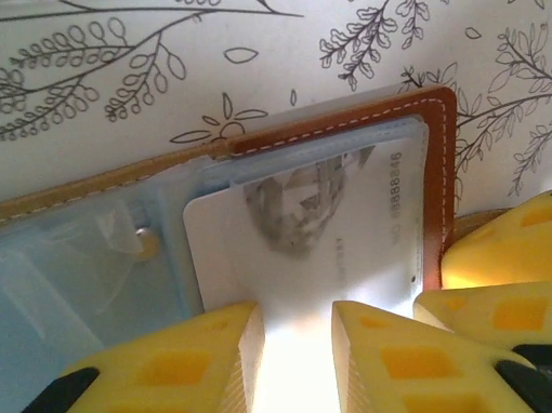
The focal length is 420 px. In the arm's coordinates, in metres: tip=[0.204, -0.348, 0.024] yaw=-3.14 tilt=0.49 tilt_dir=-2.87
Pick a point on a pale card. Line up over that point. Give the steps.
Pale card: pixel (306, 230)
Going straight down, the gripper lands at: (288, 309)
Gap right in the picture: about 0.005 m
Gap up in the picture: about 0.019 m
Picture right, in the arm's axes = (cos(yaw), sin(yaw)) = (cos(-3.14), sin(-3.14)) = (-1.000, -0.002)
Picture up, in the arm's axes = (-sin(yaw), cos(yaw)) = (0.002, -1.000)
Move = gap right * picture right + gap up * picture up = 0.005 * (-1.000, -0.002) + 0.019 * (0.002, -1.000) = (-0.005, -0.019) m
Target = tip + move = (0.204, -0.348) + (-0.005, -0.019) = (0.199, -0.367) m
Length of the move = sqrt((-0.005)^2 + (-0.019)^2) = 0.01965 m
Already lined up (within 0.02 m)? 0.01965 < 0.02, so yes
